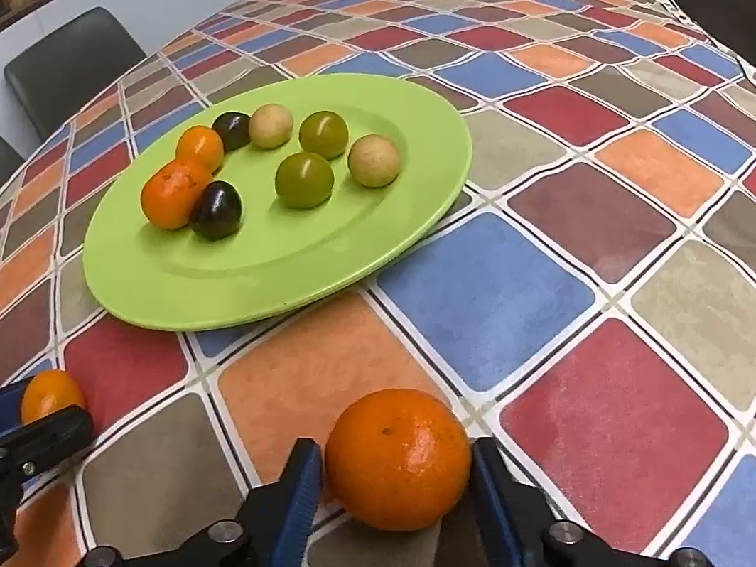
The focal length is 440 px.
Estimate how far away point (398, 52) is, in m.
0.337
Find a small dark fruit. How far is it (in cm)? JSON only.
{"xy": [216, 218], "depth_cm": 18.7}
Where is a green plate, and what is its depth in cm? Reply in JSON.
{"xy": [157, 279], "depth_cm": 17.9}
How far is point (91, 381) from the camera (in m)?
0.168
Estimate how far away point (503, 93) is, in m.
0.270
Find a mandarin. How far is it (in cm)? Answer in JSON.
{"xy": [397, 452], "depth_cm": 10.6}
